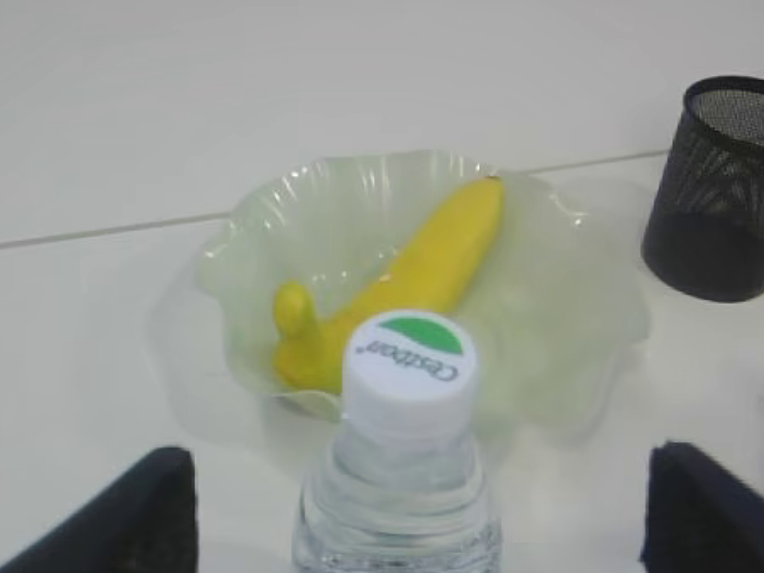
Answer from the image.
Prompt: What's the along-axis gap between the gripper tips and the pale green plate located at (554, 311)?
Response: approximately 313 mm

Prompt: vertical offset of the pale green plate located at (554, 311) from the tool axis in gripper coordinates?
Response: down: 102 mm

